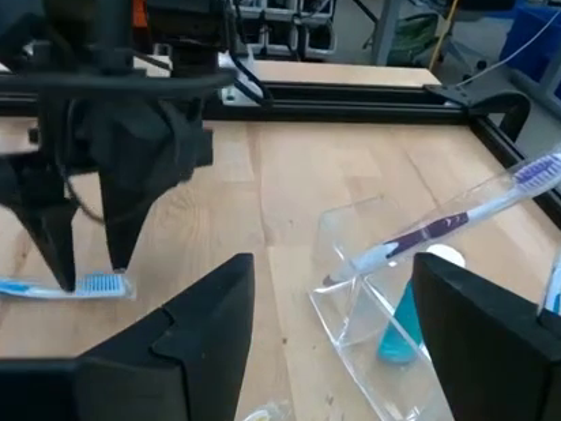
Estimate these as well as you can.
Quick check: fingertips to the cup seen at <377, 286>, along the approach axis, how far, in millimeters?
roughly 210 millimeters
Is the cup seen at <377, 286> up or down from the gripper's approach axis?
down
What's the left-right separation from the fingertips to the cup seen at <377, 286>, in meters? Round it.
right 0.06 meters
